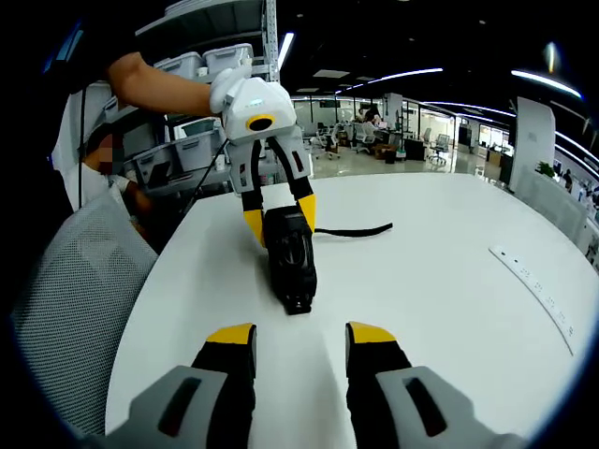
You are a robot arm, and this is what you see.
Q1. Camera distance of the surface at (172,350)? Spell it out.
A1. one hundred forty-three millimetres

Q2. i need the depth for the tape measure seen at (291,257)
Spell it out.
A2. one hundred eighty-four millimetres

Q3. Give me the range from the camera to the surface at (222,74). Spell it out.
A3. one hundred thirty-eight millimetres

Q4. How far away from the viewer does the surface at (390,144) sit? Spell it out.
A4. four thousand one hundred twenty-four millimetres

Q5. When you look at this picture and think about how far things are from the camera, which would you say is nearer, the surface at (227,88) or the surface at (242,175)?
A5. the surface at (227,88)

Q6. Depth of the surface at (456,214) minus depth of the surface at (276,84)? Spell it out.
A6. one hundred eighty-four millimetres

